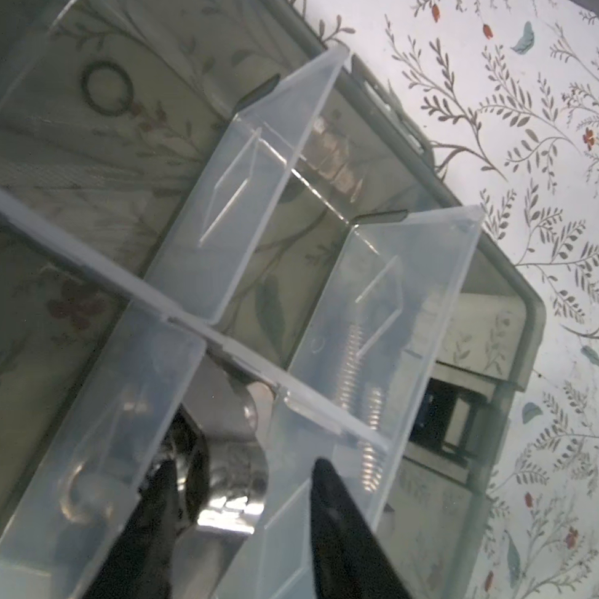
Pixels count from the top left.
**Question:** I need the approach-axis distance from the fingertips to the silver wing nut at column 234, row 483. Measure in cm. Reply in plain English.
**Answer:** 0.7 cm forward.

